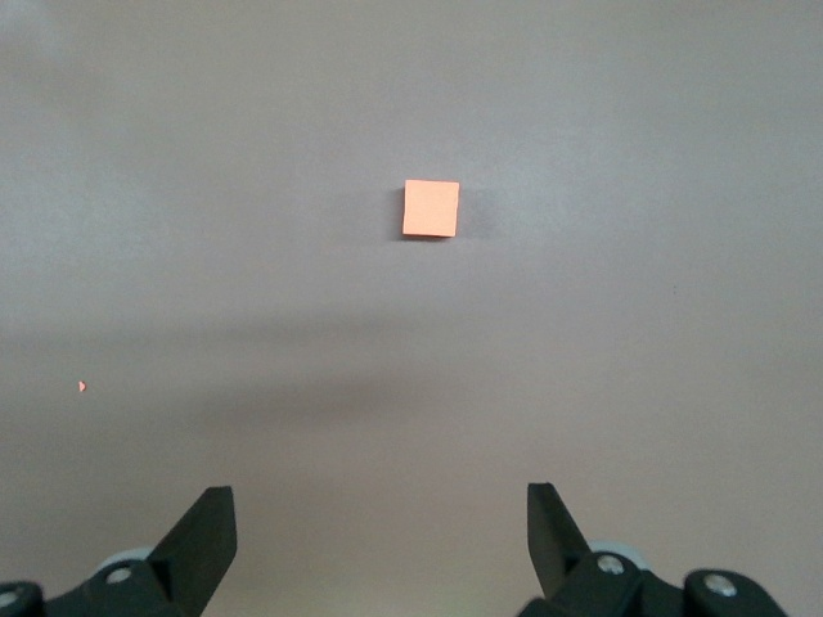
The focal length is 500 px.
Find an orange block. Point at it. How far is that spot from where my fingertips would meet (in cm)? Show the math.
Where the fingertips would meet: pixel (381, 491), depth ~ 16.4 cm
Orange block: pixel (430, 215), depth ~ 56.6 cm
Ahead = object depth - fingertip depth = 56.6 - 16.4 = 40.2 cm
Right of the fingertips ~ 2.8 cm
Down from the fingertips ~ -16.8 cm
Total distance = sqrt(ahead**2 + right**2 + down**2) = sqrt(40.2**2 + 2.8**2 + (-16.8)**2) = 43.7 cm
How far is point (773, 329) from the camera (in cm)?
62.1
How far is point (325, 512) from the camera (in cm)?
65.9
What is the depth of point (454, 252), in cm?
61.8
